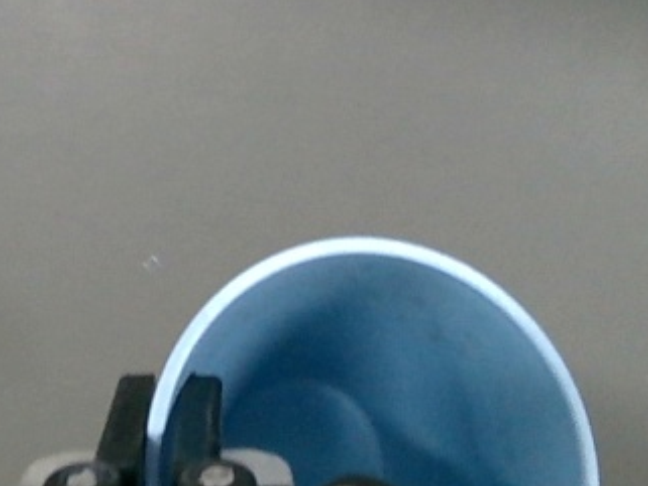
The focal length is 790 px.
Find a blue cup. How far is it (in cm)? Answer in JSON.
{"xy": [372, 357], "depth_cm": 19.0}
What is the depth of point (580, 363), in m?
0.510
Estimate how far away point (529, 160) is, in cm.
50.5
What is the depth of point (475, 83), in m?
0.503
